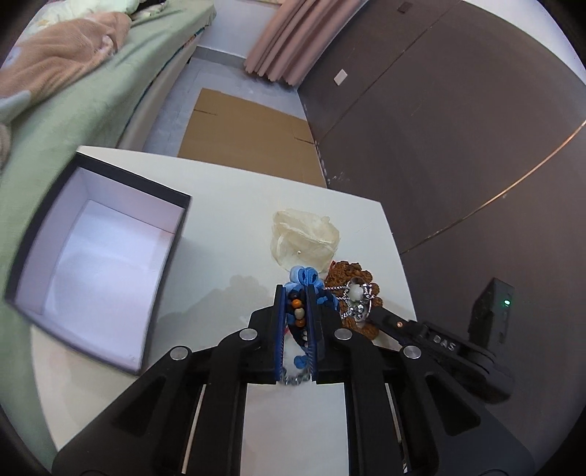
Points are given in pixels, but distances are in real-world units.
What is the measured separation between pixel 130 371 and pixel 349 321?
0.203 m

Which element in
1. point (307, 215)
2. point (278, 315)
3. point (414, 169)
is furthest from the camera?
point (414, 169)

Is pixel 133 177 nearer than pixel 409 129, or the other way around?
pixel 133 177

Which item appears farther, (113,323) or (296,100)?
(296,100)

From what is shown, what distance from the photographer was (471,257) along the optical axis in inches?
18.85

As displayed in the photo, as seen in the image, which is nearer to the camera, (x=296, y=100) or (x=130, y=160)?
(x=130, y=160)

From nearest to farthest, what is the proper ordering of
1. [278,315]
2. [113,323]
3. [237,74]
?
[278,315], [113,323], [237,74]

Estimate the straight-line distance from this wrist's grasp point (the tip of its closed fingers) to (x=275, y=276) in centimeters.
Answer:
8.3

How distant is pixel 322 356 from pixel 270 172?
92.0 centimetres

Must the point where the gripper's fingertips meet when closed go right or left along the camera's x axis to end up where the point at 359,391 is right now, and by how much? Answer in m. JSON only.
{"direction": "right", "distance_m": 0.018}

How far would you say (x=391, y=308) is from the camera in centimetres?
26.9

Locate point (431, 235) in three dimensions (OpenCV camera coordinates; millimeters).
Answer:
(430, 1, 604)

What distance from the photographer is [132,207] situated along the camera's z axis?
0.143 meters

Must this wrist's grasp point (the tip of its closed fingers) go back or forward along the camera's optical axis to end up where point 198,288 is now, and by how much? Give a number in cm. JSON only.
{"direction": "forward", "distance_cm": 3.8}

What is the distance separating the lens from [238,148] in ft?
2.953

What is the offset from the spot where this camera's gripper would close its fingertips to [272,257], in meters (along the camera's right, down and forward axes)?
(-0.020, -0.012, 0.088)

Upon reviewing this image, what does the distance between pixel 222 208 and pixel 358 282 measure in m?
0.162

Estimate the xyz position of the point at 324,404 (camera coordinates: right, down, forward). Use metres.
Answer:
(0.031, 0.163, 0.170)

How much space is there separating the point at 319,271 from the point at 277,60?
1.504m

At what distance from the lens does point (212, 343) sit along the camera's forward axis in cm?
15.4

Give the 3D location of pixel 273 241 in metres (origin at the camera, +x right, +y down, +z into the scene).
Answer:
(-0.020, 0.006, 0.226)

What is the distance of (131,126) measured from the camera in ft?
1.232

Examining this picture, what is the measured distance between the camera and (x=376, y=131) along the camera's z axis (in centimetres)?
82.7

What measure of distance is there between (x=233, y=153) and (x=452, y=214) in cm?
84.3

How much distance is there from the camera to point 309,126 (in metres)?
1.284

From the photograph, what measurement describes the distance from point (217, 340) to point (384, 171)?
82.2cm

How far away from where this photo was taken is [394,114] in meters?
0.745
